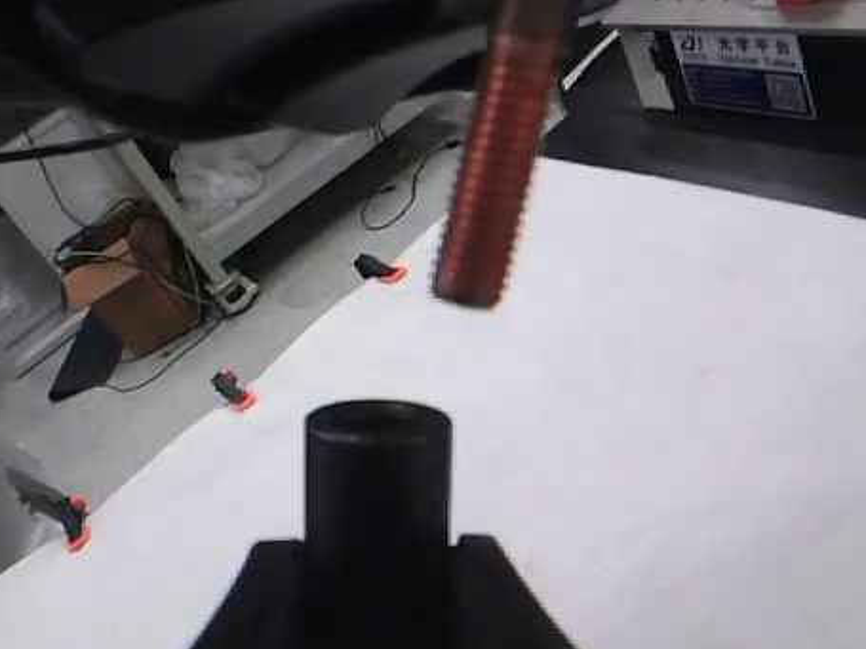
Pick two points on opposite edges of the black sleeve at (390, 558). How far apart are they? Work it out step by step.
True size: about 1.7 cm
Opposite edges: (305, 556), (448, 560)
Size in the image = sqrt((448 - 305)^2 + (560 - 556)^2) = 143 px
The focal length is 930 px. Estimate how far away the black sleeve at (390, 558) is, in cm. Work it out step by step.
Distance from the camera = focal length * true size / size in the image = 930 * 1.7 / 143 = 11.1 cm
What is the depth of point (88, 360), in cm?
276.7
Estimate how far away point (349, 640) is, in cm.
10.7
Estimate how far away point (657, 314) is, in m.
0.580
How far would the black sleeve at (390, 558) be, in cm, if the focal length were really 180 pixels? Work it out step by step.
Distance from the camera = focal length * true size / size in the image = 180 * 1.7 / 143 = 2.1 cm
